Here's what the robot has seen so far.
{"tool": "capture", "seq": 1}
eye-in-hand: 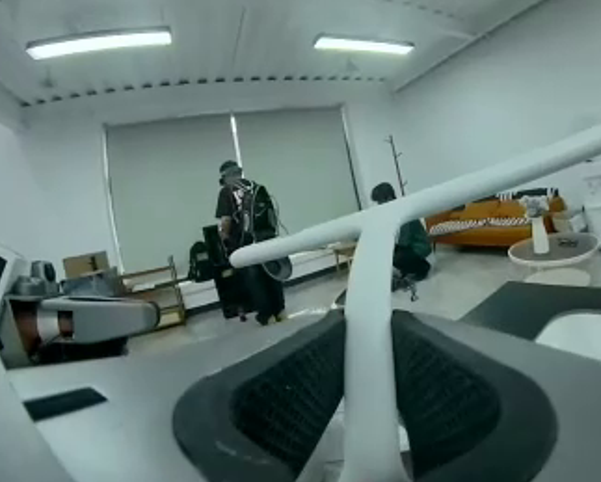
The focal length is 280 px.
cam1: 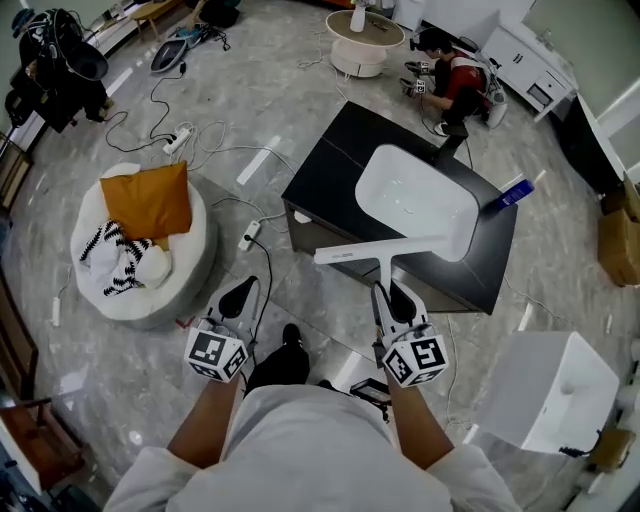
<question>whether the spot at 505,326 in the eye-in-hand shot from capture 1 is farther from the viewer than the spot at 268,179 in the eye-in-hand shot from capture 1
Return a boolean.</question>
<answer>False</answer>
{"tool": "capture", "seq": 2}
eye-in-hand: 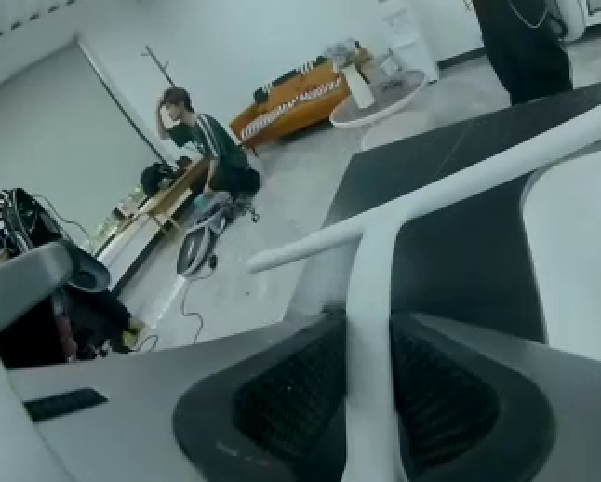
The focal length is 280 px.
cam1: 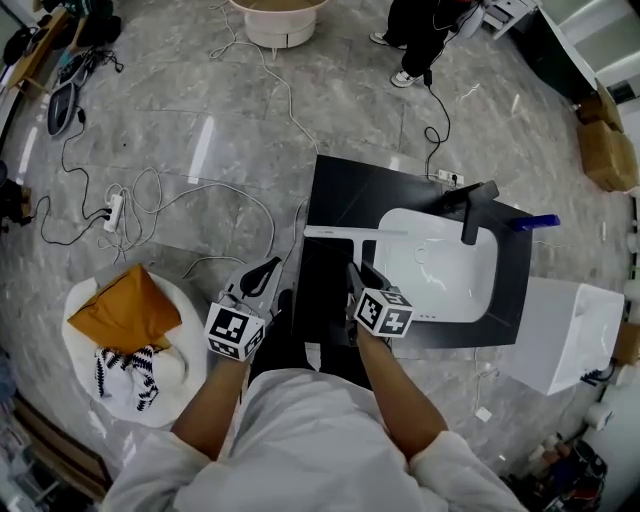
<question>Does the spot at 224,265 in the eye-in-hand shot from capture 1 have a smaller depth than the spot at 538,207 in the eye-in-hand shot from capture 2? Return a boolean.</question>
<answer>False</answer>
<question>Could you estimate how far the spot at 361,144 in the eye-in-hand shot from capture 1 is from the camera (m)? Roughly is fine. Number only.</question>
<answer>4.3</answer>
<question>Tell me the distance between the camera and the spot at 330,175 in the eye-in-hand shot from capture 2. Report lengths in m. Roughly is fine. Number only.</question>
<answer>2.1</answer>
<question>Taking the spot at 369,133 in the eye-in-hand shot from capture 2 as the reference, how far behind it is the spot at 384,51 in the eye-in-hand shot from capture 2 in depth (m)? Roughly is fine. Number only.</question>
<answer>0.8</answer>
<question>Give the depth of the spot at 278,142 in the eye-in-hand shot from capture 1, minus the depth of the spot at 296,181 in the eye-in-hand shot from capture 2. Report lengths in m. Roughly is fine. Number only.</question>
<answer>1.7</answer>
